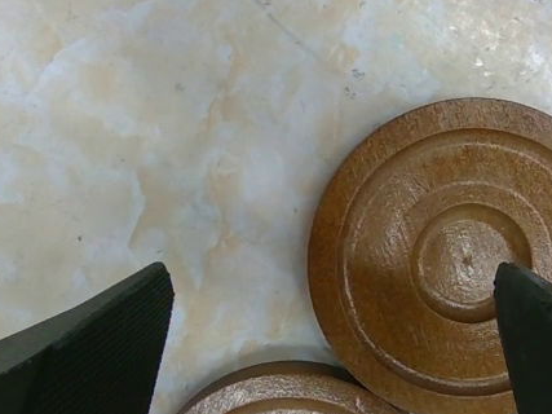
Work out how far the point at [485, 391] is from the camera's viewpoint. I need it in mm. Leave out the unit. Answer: 186
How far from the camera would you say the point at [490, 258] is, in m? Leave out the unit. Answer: 0.186
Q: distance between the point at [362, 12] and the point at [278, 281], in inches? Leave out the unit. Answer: 3.8
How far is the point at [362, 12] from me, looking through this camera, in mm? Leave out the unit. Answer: 188
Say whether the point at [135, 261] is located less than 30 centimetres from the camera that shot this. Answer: Yep
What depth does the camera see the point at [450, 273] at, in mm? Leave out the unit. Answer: 187
